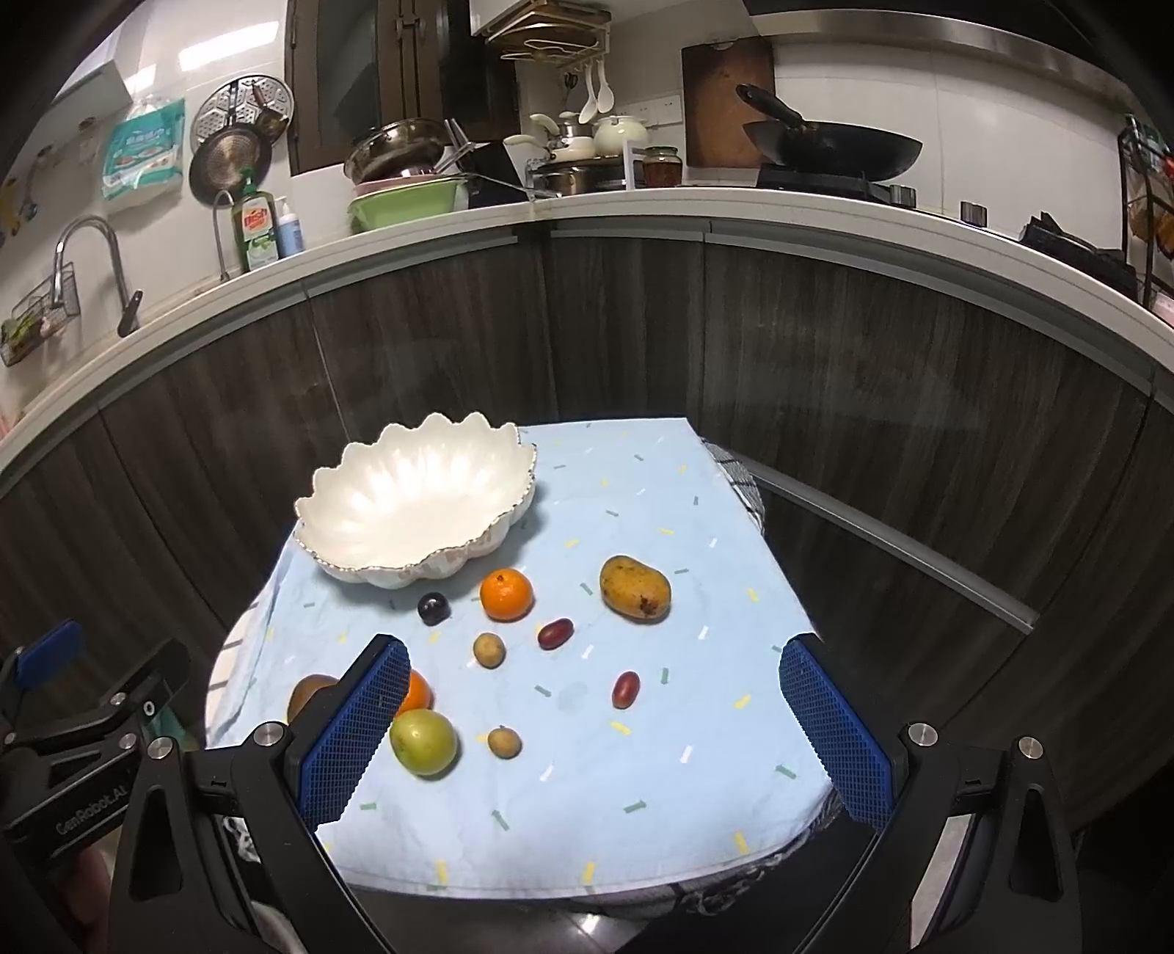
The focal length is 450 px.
Would a gripper entering from the right border of the photo reach the wok sooner than one entering from the left border?
yes
Taking image rows numbered from the bottom, is the row of the wok minus the row of the dark plum negative or positive?
positive
Reading the scene left to right like a line of text, which comes first, the mango or the wok?
the mango
Relative to the green apple, does the dark plum belong to the background or the foreground of the shot?
the background
If the dark plum and the mango were packed into a tray keeping their left-to-right order from the photo, which end would the mango go in, right or left?
right
In a NumPy image array indexed as img[row, col] with row 0 at the top, is the row index of the mango smaller than that of the green apple?
yes
